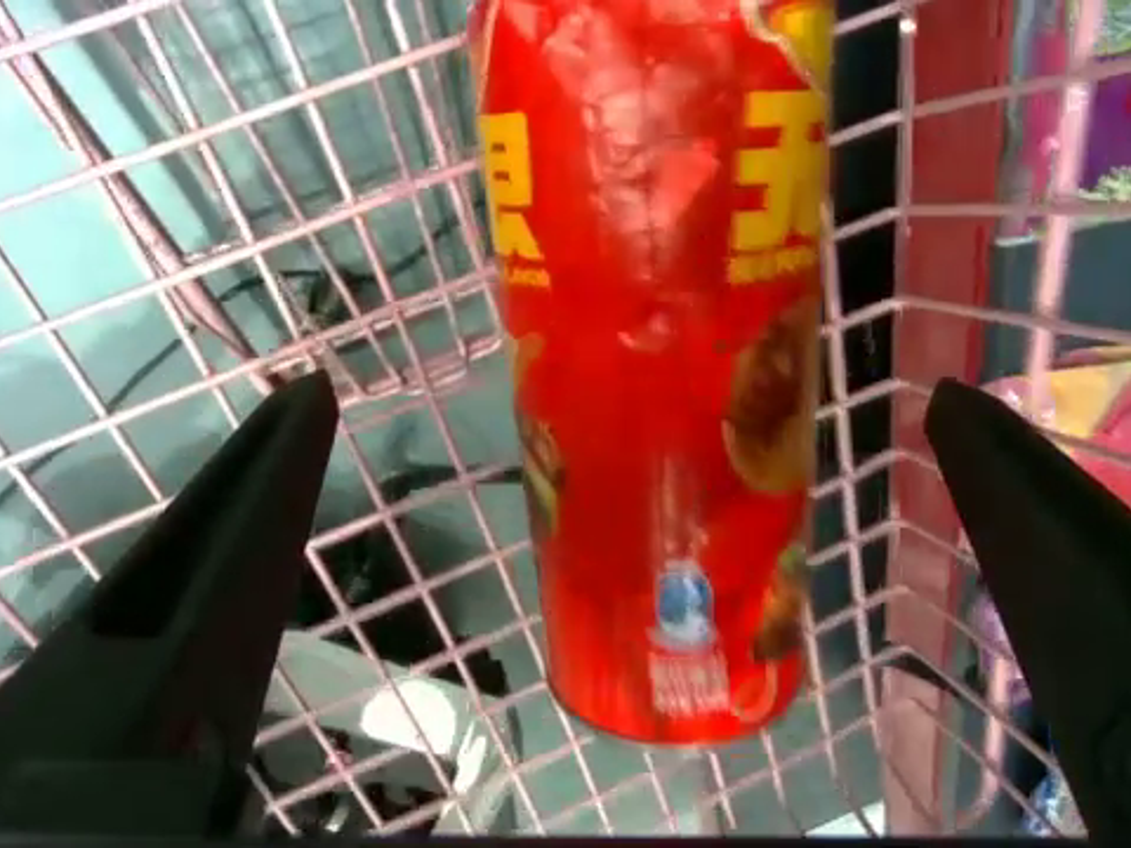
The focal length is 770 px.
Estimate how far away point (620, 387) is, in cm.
13.5
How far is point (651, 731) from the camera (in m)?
0.165
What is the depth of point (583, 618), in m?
0.162
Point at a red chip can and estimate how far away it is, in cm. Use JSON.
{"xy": [651, 352], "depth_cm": 13.1}
